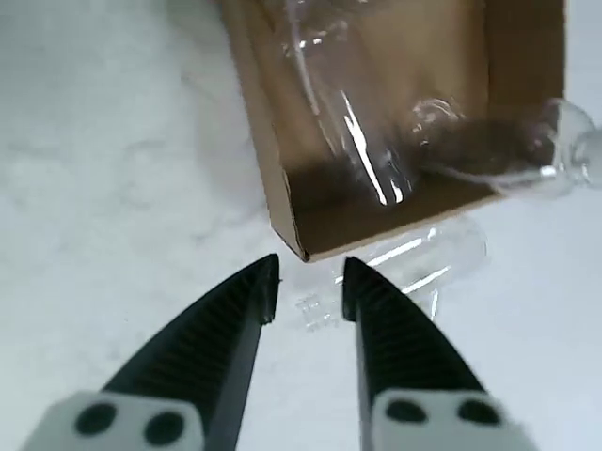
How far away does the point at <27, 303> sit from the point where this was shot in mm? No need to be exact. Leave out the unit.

206

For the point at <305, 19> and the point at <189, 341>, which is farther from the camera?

point at <305, 19>

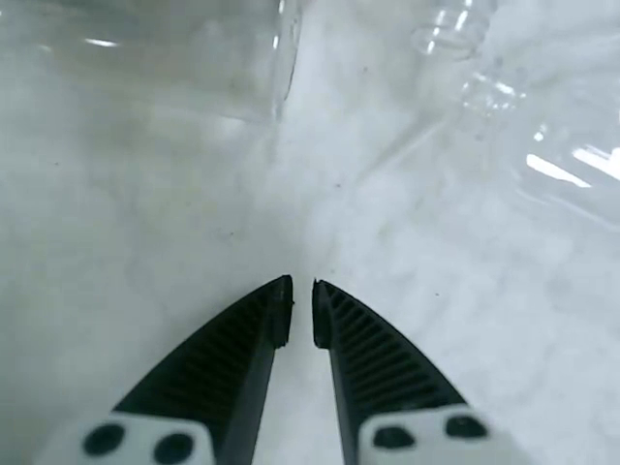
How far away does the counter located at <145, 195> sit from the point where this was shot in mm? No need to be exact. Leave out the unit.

138

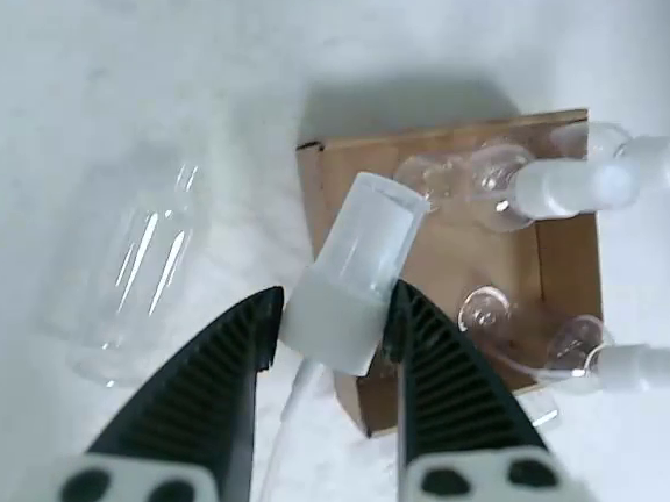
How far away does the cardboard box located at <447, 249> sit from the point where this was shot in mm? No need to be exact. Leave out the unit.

344

